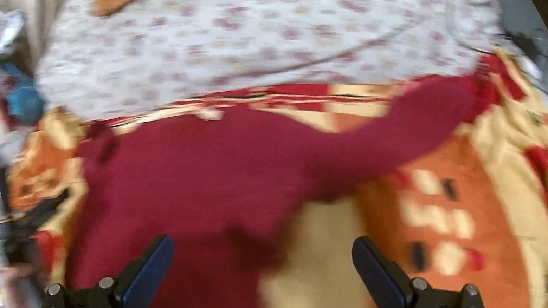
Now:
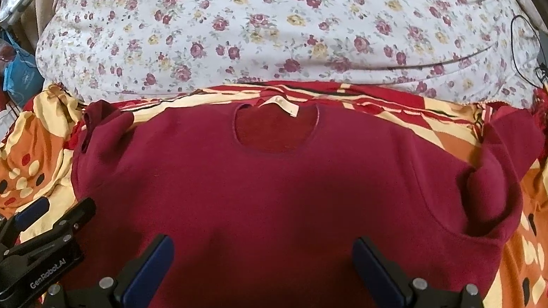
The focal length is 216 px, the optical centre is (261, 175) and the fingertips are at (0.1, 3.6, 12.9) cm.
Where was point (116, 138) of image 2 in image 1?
[108, 150]
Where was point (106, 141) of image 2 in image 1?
[100, 151]
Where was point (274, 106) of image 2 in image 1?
[205, 115]
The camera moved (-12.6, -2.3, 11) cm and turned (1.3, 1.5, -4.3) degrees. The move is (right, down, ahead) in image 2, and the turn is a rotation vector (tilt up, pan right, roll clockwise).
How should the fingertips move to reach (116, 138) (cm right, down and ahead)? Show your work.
In image 1: (108, 150)
Lens distortion: too large to triangulate
Depth by eye ≈ 24.3 cm
Right of the camera ≈ -19.8 cm
Down from the camera ≈ -5.0 cm
Offset = (right, down, depth) − fingertips = (-19.8, -5.0, 24.3) − (0.1, 3.6, 12.9) = (-19.9, -8.6, 11.4) cm
Would closing now pinch that exact spot? no
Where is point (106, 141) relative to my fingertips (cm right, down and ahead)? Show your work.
In image 1: (100, 151)
Lens distortion: too large to triangulate
Depth by eye ≈ 22.6 cm
Right of the camera ≈ -20.2 cm
Down from the camera ≈ -4.4 cm
Offset = (right, down, depth) − fingertips = (-20.2, -4.4, 22.6) − (0.1, 3.6, 12.9) = (-20.3, -8.0, 9.7) cm
Would closing now pinch that exact spot? no
